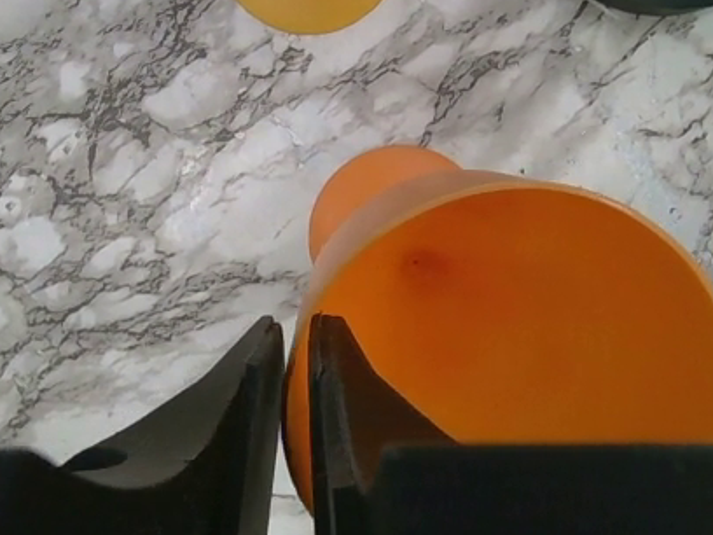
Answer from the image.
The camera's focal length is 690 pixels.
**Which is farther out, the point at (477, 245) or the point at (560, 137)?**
The point at (560, 137)

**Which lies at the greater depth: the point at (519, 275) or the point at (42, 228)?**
The point at (42, 228)

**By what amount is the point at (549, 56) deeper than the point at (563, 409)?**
Around 10.3 cm

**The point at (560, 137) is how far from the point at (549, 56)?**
Around 3.3 cm

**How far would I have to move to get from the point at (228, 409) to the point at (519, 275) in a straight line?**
Around 11.5 cm

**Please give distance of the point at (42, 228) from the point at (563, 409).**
Around 21.5 cm

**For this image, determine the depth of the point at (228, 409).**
Around 9.1 cm

